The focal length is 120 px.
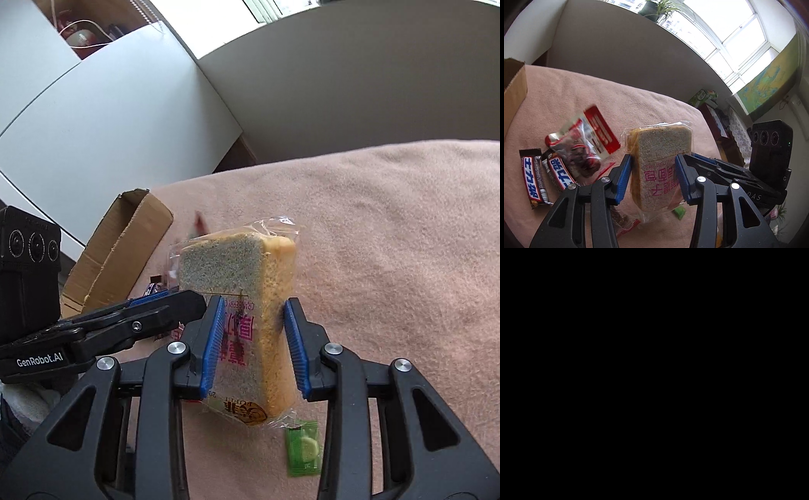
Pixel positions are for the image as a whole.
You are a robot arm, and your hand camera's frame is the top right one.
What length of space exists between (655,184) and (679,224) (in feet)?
0.44

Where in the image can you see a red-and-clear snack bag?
(584,147)

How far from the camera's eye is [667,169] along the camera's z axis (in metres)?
0.12

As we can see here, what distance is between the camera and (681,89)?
2.807ft

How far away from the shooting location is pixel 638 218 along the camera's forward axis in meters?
0.13

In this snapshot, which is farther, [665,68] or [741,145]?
[741,145]

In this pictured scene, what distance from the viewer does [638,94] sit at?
0.936ft

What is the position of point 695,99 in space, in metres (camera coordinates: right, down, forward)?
(0.344, -0.232, 0.930)

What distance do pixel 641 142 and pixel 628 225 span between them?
11.8cm

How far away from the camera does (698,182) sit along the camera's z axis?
0.07 m

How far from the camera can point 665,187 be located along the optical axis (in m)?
0.12

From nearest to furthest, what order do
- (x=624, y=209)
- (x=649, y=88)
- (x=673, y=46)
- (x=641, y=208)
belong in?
(x=641, y=208)
(x=624, y=209)
(x=673, y=46)
(x=649, y=88)

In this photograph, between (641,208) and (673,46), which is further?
(673,46)

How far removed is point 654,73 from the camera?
69.7 centimetres

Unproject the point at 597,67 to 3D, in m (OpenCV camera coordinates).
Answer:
(-0.329, -0.344, 0.563)

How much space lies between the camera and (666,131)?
12.4 centimetres

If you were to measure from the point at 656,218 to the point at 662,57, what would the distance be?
2.378 ft

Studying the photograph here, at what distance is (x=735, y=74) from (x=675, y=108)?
7.011 feet

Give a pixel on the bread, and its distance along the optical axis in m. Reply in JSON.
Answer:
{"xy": [662, 158], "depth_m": 0.118}
